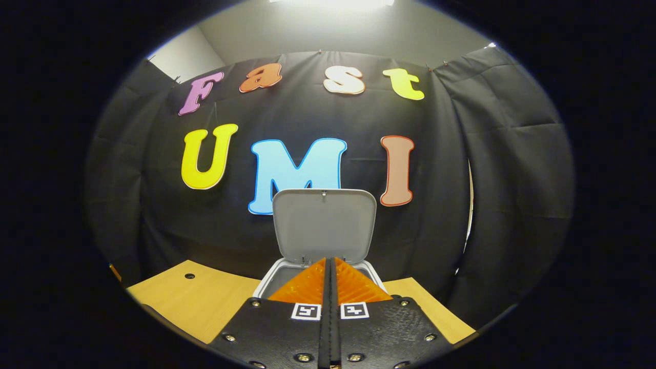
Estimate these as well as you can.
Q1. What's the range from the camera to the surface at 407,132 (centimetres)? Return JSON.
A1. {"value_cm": 56.8}

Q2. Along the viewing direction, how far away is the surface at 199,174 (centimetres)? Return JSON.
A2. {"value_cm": 49.3}

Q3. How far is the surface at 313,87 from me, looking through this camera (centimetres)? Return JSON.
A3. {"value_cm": 55.5}

